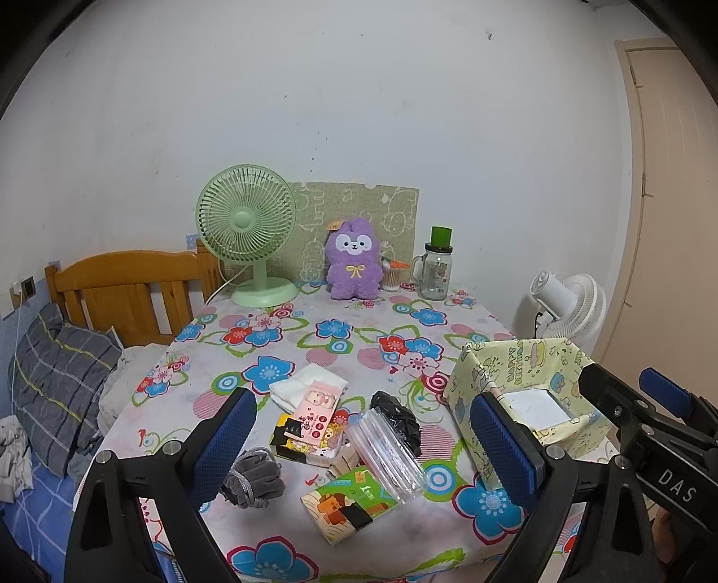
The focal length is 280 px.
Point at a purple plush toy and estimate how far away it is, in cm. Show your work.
Location: (355, 274)
Edge pixels: (329, 261), (378, 257)
Apparent span = √((378 - 329)² + (261 - 257)²) = 49 px
Actual span ≈ 12.4 cm
Depth = focal length × actual span / apparent span = 280 × 12.4 / 49 = 70.9 cm
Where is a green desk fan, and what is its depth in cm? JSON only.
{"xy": [245, 213], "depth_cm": 47.6}
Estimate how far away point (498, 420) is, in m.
0.08
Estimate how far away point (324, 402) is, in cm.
30.8
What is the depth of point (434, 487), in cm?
23.9
